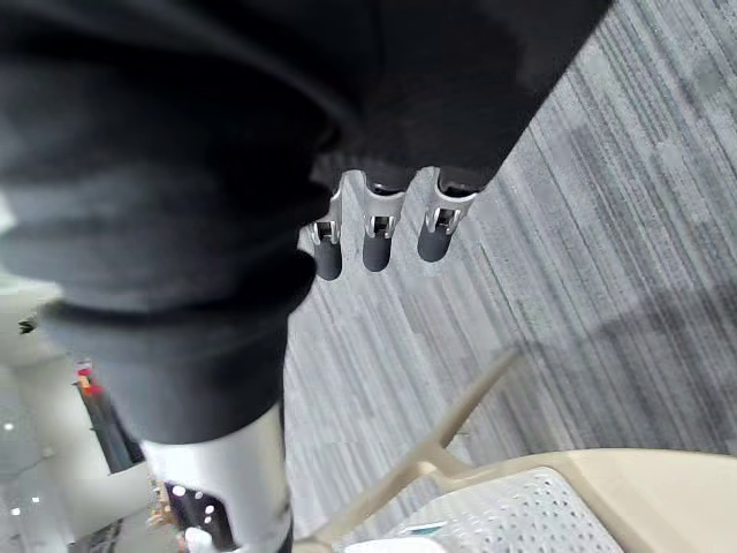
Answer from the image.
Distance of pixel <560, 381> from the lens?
0.747 m.
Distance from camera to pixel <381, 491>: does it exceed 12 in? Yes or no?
Yes.
